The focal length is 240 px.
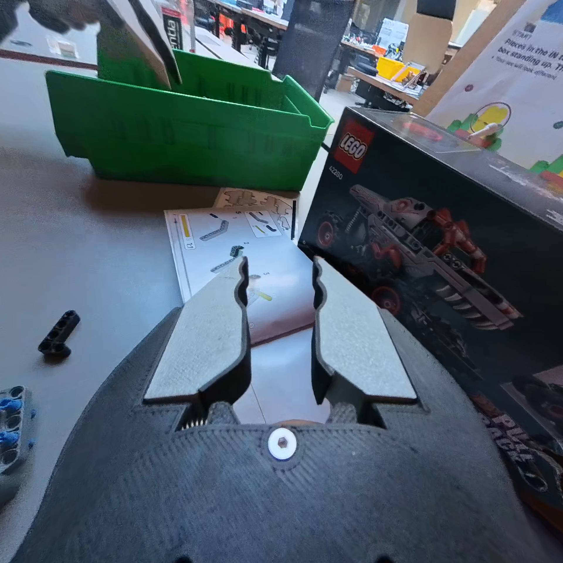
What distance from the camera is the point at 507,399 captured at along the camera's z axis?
0.144 m

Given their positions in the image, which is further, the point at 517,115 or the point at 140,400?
the point at 517,115

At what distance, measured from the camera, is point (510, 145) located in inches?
8.64

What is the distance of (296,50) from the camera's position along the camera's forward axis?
1.314 m

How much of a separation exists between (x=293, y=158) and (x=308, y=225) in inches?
4.74

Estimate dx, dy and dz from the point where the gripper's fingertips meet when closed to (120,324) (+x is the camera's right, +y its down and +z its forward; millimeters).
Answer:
(-121, 47, 26)

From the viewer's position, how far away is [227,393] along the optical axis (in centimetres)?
6.9

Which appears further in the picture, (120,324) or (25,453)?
(120,324)

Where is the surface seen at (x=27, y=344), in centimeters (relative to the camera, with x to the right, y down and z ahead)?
(-16.9, 4.2, 15.7)

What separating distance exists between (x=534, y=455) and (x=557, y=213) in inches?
5.28

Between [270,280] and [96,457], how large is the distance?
6.68 inches

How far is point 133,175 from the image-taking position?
287 mm

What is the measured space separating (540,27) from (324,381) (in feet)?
1.194

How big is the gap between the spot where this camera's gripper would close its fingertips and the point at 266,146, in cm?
20.8

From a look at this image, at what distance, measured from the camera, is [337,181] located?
0.203 m

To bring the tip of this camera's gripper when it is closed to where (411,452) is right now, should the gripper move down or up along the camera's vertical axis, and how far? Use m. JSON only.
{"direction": "down", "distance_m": 0.049}

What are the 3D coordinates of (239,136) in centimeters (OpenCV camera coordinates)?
(-4.9, -17.0, 27.6)

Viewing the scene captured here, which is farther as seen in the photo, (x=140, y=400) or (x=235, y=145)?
(x=235, y=145)

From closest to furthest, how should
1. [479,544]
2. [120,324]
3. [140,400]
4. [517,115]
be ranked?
1. [479,544]
2. [140,400]
3. [120,324]
4. [517,115]

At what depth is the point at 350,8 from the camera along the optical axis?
3.479 feet

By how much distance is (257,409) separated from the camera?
0.158 m

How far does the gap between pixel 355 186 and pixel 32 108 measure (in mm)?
506

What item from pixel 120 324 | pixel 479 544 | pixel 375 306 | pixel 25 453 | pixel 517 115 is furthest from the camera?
pixel 517 115

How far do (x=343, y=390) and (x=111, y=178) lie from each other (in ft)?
1.144

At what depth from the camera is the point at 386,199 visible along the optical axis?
0.172m

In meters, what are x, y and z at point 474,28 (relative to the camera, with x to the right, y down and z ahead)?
(2.746, -3.598, 3.364)

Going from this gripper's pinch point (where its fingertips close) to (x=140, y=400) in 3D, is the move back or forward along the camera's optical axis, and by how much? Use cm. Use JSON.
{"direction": "back", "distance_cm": 9.1}
